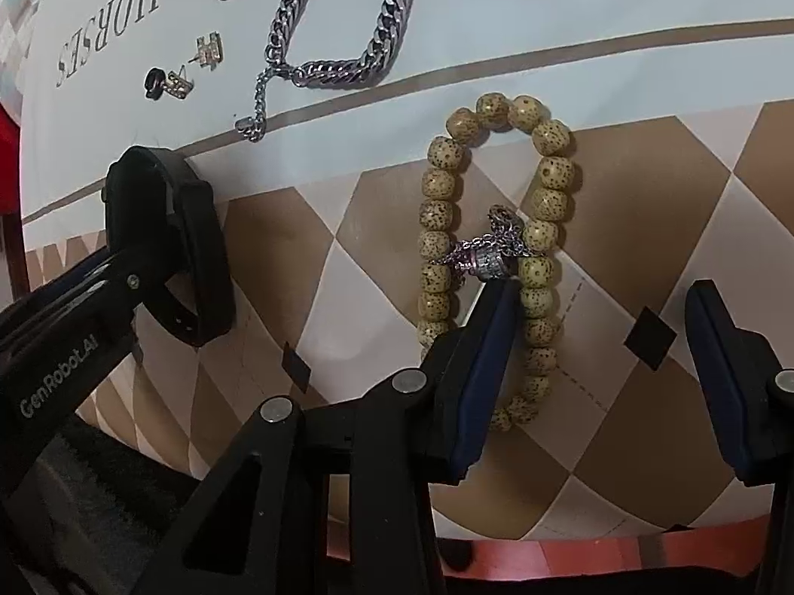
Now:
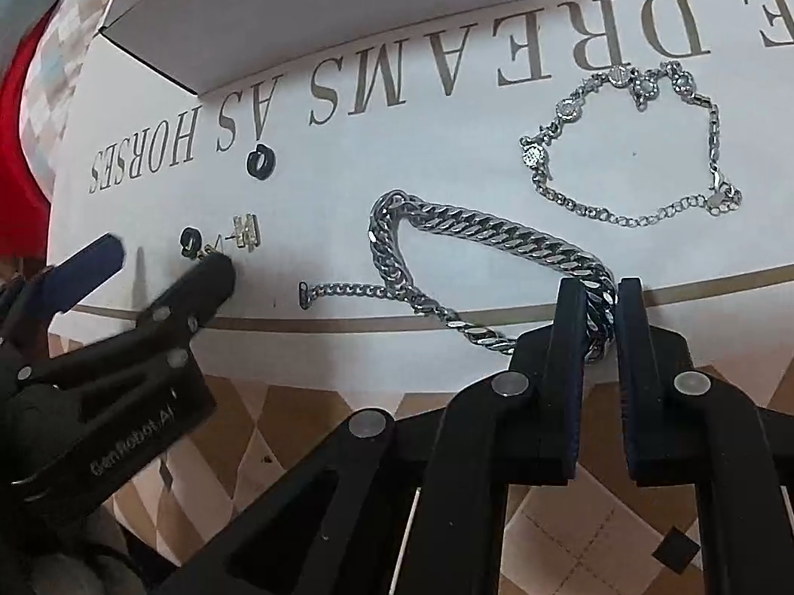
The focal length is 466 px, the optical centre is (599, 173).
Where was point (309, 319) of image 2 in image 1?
[267, 119]
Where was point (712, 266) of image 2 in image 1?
[670, 17]
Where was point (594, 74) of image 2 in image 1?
out of view
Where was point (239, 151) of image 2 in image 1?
out of view
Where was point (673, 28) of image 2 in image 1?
out of view
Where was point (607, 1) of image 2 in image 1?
out of view
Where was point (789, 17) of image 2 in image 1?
out of view
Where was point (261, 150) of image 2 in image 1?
out of view
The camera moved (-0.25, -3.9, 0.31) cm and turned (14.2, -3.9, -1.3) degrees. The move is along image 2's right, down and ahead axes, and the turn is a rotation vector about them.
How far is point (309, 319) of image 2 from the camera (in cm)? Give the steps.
Same point in image 1: (267, 119)
Lens distortion: too large to triangulate
Depth ≈ 13.3 cm
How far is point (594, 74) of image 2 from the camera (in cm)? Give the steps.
Same point in image 1: out of view, so can't triangulate
Depth ≈ 14.9 cm
